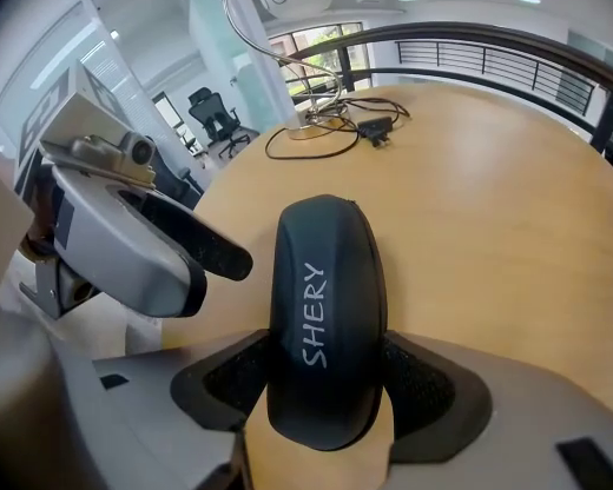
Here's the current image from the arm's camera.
**Question:** So how far away from us is the spot at (230, 319) in this picture? A rough figure will do. Reply in plain English.
**Answer:** 167 mm or so.

**Question:** quick q: the spot at (288, 108) under 700 mm from the cam?
**Answer:** No.

**Question:** Please report the distance between the lens and the spot at (323, 150). A rough figure will do. Reply in plain English.
**Answer:** 287 mm or so.

**Question:** What's the camera depth reading for the spot at (236, 362)? A rough figure will do. Reply in plain English.
**Answer:** Maybe 74 mm.

**Question:** Depth-wise, the spot at (328, 340) or the spot at (231, 332): which comes first? Reply in plain English.
**Answer:** The spot at (328, 340), it seems.

**Question:** I'd like the distance from the camera to the spot at (381, 342). A rough figure will do. Reply in plain English.
**Answer:** It's 91 mm away.

